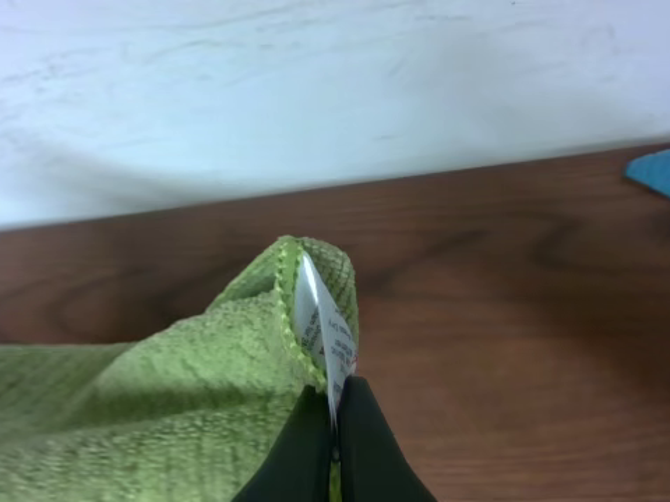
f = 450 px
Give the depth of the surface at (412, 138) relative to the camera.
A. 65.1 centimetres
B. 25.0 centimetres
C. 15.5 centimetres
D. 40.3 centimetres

D.

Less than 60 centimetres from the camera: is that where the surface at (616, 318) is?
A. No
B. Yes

B.

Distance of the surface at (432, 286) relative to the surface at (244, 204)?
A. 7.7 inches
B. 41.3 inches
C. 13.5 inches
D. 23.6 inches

A.

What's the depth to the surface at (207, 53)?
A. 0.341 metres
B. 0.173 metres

A.

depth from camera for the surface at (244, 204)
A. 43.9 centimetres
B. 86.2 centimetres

A.

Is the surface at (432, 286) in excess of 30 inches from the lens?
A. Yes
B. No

B.

